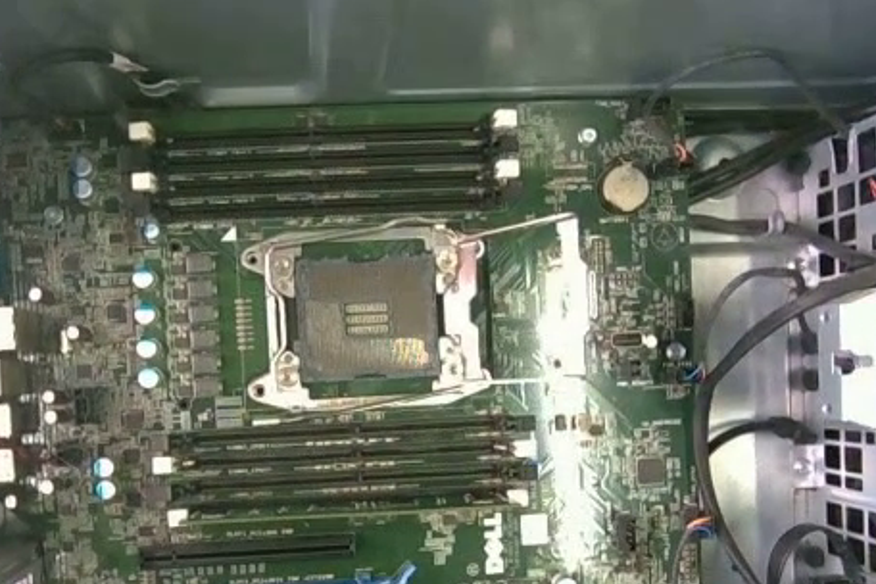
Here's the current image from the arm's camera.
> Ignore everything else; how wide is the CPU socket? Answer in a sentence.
The CPU socket is roughly 8.5 centimeters across.
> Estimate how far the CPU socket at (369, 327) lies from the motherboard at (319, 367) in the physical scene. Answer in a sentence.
Going straight from the motherboard at (319, 367) to the CPU socket at (369, 327) covers 2.7 centimeters.
